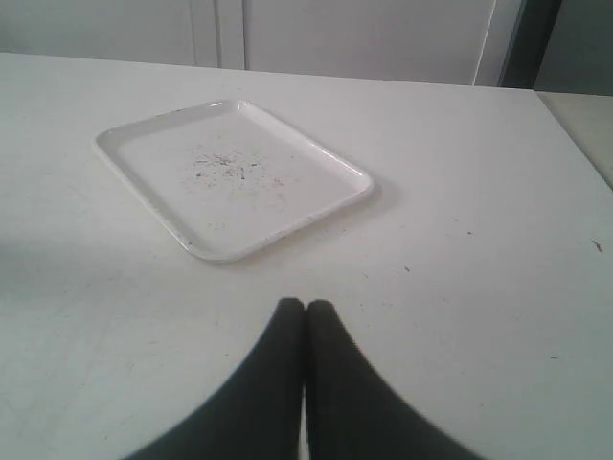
**Question:** At what distance from the camera does the spot at pixel (250,211) appear?
**Answer:** 41.8 centimetres.

**Question:** What depth does the camera see the spot at pixel (326,51) at?
**Answer:** 105.3 centimetres.

**Question:** How far back from the lens is the spot at pixel (102,297)?
**Answer:** 33.2 centimetres.

**Question:** what is distance of the spot at pixel (85,204) to the camera
**Answer:** 41.9 centimetres.

**Question:** I want to know how far the spot at pixel (598,328) is from the camera.
**Answer:** 32.8 centimetres.

**Question:** The spot at pixel (250,211) to the spot at pixel (598,328), how far?
**Answer:** 27.8 centimetres.

